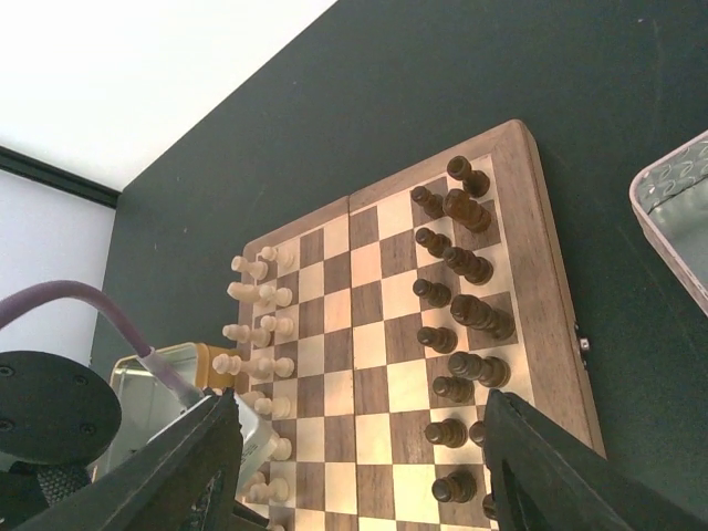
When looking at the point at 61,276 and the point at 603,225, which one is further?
the point at 61,276

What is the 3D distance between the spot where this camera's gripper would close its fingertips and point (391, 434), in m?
0.193

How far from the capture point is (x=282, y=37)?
586 millimetres

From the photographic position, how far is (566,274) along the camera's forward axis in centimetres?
25.4

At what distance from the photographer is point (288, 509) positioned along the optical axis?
311 mm

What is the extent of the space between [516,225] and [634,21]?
0.498ft

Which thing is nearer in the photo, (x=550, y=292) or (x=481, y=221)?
(x=550, y=292)

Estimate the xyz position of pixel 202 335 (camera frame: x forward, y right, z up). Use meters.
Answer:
(0.496, -0.168, -0.079)

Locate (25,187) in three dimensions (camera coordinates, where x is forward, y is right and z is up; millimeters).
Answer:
(774, -585, 143)

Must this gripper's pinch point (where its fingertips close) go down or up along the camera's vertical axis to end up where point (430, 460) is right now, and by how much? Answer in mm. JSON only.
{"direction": "down", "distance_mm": 80}

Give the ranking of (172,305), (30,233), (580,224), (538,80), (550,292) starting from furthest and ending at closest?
(30,233), (172,305), (538,80), (580,224), (550,292)

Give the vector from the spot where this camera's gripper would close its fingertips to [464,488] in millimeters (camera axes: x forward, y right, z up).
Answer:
(129, 57, -83)

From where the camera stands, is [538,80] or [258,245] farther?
[258,245]

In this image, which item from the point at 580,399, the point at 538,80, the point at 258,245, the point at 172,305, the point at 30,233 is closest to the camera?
the point at 580,399

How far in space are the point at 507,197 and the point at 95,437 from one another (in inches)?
9.58

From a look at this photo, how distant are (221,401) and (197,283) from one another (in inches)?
18.92

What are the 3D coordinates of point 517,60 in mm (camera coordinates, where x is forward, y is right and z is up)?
(317, 124, 153)

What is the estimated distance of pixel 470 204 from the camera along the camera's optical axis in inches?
9.99

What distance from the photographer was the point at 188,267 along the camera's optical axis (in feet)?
1.852

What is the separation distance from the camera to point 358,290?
0.323m

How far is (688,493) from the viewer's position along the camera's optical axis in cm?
19.4

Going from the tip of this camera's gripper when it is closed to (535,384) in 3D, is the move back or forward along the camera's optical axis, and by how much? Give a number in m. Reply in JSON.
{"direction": "forward", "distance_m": 0.130}

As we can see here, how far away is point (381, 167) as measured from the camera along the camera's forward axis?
378 millimetres

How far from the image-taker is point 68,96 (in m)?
0.661

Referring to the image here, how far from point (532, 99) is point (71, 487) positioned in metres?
0.335

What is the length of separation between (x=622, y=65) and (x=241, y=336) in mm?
329

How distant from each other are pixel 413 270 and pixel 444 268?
2.3 centimetres
